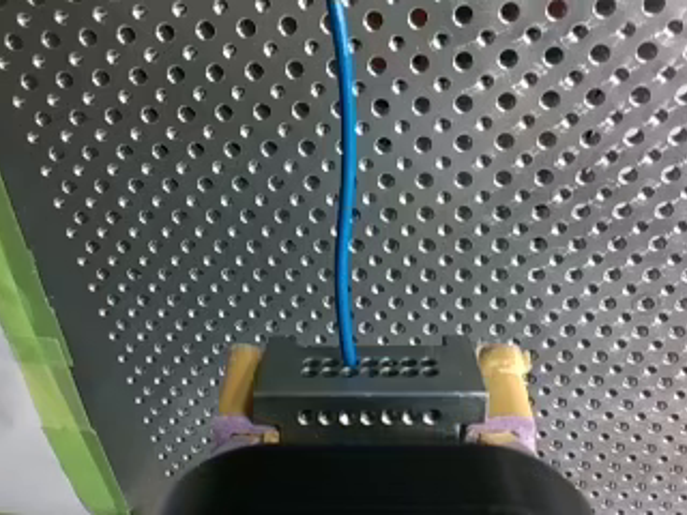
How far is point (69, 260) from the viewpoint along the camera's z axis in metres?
0.40

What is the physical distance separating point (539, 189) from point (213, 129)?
172 mm

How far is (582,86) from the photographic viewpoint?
298 mm

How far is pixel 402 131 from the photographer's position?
0.33 metres

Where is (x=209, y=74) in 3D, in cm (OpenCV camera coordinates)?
(-6.6, -9.1, 32.6)

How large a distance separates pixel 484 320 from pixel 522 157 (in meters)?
0.10

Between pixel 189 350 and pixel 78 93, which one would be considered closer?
pixel 78 93

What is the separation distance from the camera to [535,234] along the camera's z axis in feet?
1.13

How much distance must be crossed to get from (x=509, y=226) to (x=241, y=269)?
6.23 inches

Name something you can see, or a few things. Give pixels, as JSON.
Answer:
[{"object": "black rectangular connector", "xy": [366, 389]}]

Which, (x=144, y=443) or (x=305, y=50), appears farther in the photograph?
(x=144, y=443)

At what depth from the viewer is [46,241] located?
1.309 feet

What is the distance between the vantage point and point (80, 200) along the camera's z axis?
37.8cm

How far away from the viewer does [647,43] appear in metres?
0.28

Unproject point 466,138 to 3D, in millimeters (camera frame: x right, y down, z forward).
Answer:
(62, -60, 324)

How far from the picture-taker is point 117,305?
1.377 ft

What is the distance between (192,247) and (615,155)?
239 millimetres

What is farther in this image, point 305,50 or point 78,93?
point 78,93
